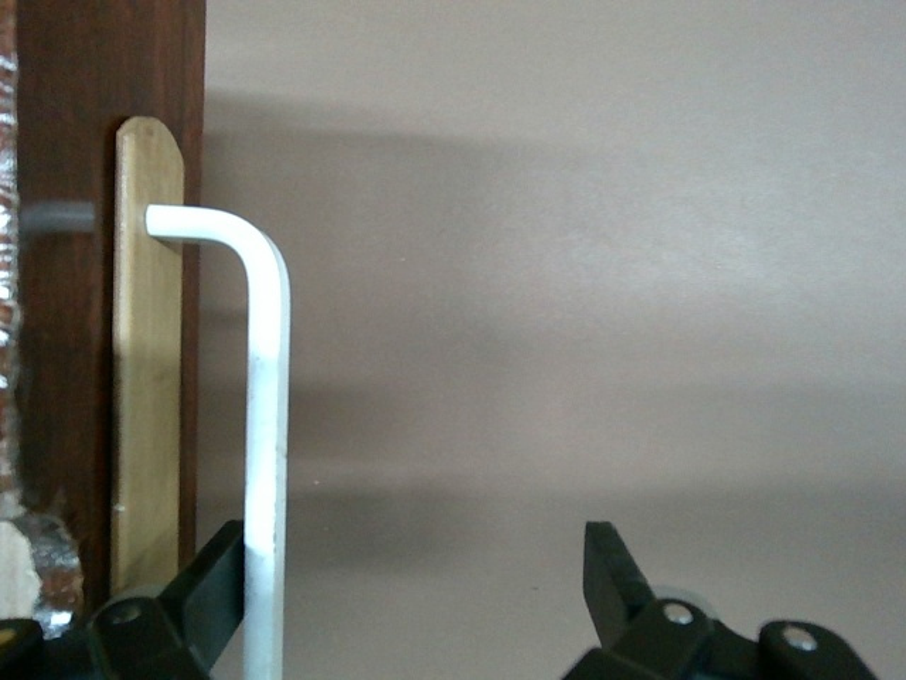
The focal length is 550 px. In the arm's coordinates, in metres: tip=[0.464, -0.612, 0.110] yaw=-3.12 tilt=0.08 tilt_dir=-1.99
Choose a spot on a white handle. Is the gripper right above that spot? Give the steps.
White handle: at (174, 223)
Spot straight below the gripper: (430, 462)
Error right in the picture: about -0.060 m
Error up in the picture: about 0.094 m
Picture right, in the arm's axes = (cos(yaw), sin(yaw)) = (cos(-3.12), sin(-3.12)) = (-1.000, -0.022)
Picture up, in the arm's axes = (-sin(yaw), cos(yaw)) = (0.022, -1.000)
Move = error right * picture right + error up * picture up = -0.060 * (-1.000, -0.022) + 0.094 * (0.022, -1.000) = (0.062, -0.093) m
New position = tip + move = (0.464, -0.612) + (0.062, -0.093) = (0.526, -0.705) m
Distance to move = sqrt(0.062^2 + (-0.093)^2) = 0.112 m
Lined up (within 0.02 m)? 0.112 >= 0.02, so no
